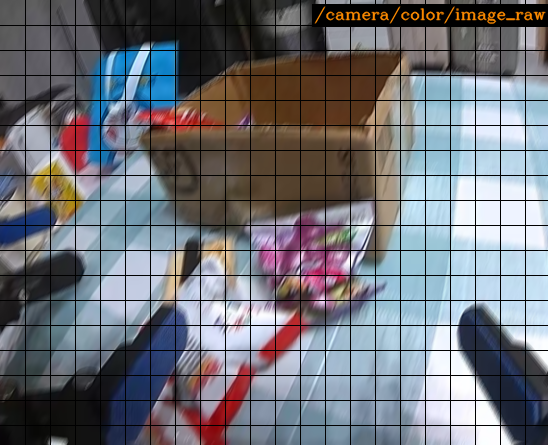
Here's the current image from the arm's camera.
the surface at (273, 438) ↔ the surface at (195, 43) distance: 2.28 m
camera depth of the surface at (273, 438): 0.16 m
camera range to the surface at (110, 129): 0.64 m
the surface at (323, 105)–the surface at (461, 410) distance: 0.30 m
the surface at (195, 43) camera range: 1.94 m
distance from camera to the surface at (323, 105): 0.33 m
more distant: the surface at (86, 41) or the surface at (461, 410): the surface at (86, 41)
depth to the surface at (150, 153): 0.27 m
